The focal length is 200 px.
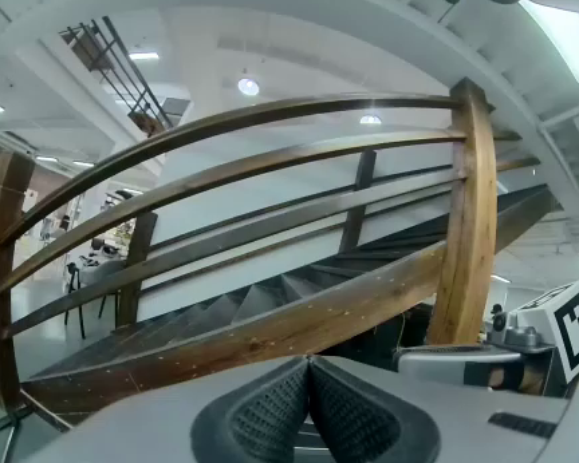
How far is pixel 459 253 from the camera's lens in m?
0.658

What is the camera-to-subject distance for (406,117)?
3.552m

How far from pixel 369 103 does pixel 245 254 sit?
1.635 m

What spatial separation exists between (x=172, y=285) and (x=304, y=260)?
1.372m

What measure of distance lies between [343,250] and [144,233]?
2042mm

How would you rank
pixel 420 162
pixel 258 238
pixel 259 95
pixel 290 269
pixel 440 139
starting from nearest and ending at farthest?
1. pixel 258 238
2. pixel 440 139
3. pixel 290 269
4. pixel 420 162
5. pixel 259 95

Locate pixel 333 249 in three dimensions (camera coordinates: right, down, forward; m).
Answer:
(0.458, 0.187, 2.095)

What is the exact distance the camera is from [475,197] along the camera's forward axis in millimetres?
646

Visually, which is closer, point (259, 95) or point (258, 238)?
point (258, 238)

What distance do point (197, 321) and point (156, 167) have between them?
14.171ft

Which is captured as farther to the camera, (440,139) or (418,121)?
(418,121)

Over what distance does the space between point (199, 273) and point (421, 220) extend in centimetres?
265.7

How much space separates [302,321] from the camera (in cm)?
64.3

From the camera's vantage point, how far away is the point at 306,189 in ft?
7.172

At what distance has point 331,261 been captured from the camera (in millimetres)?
1830

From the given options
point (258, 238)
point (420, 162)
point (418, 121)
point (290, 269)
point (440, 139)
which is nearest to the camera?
point (258, 238)

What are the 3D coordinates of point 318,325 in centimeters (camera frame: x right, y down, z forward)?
(9.7, 32.6, 64.6)

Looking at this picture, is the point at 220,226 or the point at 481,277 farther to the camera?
the point at 220,226

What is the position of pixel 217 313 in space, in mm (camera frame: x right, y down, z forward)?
(-456, 504, 1174)

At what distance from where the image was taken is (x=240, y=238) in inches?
22.41

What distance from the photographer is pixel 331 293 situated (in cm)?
67.0

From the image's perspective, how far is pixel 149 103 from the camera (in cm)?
371.4

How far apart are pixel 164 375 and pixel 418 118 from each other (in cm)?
519.3
